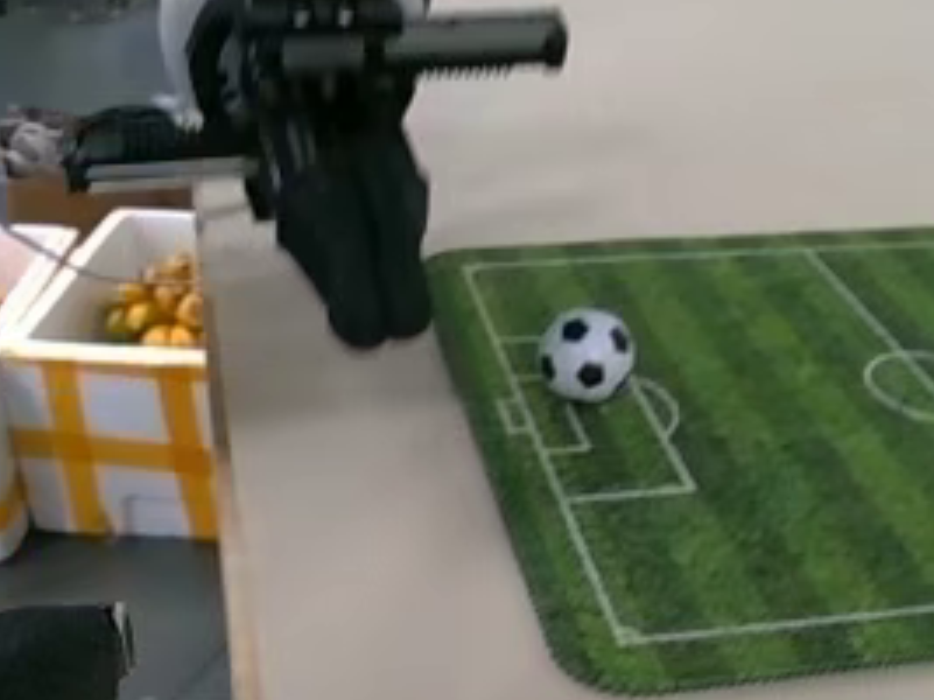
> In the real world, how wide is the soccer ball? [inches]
0.9 inches
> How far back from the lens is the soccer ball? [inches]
12.5 inches
